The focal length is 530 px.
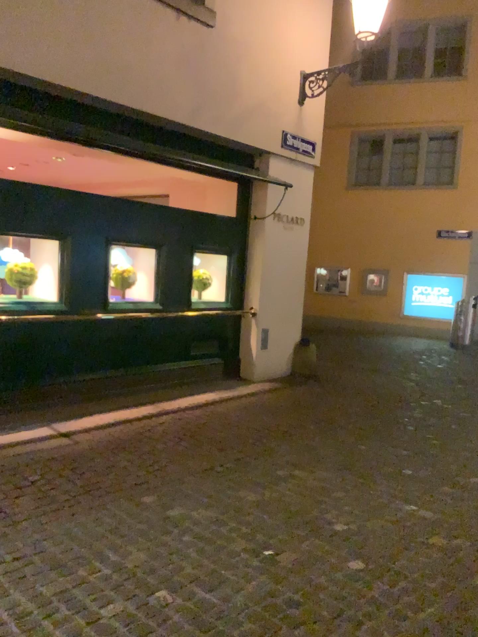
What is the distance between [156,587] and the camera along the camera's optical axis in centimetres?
254

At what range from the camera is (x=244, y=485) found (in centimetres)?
381

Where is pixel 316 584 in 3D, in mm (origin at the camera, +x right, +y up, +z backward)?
(383, -1340, -2619)

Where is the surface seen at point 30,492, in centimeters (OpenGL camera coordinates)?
(-137, -119, -352)

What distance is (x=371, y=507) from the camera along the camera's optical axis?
3.52 m

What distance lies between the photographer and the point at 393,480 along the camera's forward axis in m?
4.00

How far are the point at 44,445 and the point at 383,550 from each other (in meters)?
2.73

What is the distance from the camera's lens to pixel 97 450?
4.32 m

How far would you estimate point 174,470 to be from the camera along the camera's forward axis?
13.2 ft

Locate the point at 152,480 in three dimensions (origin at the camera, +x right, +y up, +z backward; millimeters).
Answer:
(-617, -1208, -3822)

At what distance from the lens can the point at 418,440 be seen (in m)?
4.93

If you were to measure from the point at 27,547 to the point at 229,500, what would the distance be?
1.27 metres

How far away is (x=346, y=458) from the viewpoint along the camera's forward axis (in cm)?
445

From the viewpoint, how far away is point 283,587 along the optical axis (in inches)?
102
